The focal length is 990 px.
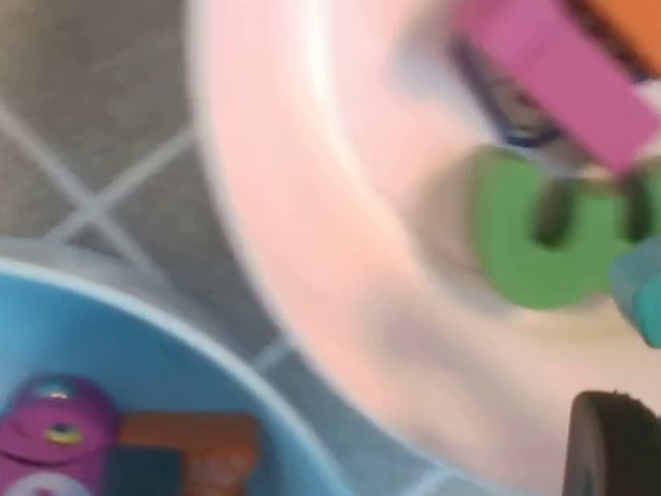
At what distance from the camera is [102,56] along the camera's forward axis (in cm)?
16.5

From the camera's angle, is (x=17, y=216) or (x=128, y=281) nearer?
(x=128, y=281)

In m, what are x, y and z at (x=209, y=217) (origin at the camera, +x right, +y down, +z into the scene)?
(-0.021, -0.005, 0.172)

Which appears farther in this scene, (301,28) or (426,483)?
(426,483)

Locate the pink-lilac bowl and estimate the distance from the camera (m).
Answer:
(294, 185), 0.150 m

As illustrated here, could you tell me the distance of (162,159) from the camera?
169mm

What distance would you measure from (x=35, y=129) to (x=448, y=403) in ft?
0.27

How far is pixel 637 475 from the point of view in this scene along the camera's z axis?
8.9cm

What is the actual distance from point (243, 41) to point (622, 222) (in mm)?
71

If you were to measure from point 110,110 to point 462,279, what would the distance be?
0.07m

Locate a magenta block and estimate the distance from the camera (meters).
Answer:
(557,64), 0.152 meters

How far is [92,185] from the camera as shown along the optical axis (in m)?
0.17

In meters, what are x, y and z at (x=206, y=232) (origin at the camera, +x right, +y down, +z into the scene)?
(-0.021, -0.003, 0.173)

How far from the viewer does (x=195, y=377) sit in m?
0.18

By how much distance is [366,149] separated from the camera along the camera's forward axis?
16.5 centimetres

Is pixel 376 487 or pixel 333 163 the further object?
pixel 376 487

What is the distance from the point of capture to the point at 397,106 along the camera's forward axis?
16.4cm

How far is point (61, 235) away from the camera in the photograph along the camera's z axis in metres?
0.17

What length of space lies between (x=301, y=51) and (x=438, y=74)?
2.3 centimetres
